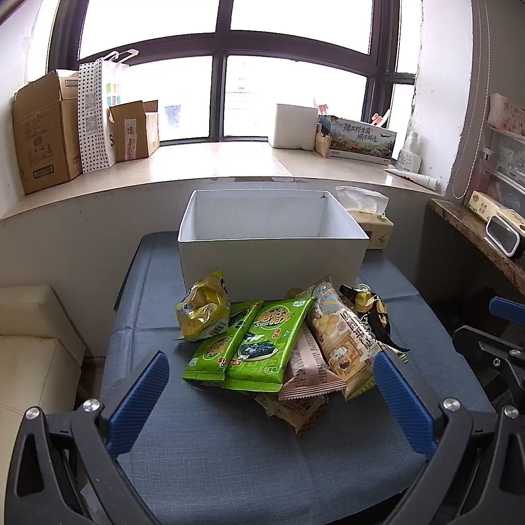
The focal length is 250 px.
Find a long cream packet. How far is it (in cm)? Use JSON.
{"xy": [341, 335], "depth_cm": 27.5}
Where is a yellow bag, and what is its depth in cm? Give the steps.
Pixel: (202, 309)
Edges: (196, 282), (209, 336)
Apparent span = sqrt((209 - 196)**2 + (336 - 282)**2) = 56 px
Actual span ~ 7.4 cm
Distance = focal length * actual span / apparent span = 250 * 7.4 / 56 = 33.0 cm
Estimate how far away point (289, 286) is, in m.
0.40
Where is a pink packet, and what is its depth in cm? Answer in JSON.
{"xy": [310, 370], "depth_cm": 24.1}
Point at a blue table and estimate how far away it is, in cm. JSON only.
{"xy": [236, 452], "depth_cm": 22.8}
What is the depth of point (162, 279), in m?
0.44
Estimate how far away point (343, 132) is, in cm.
77.1
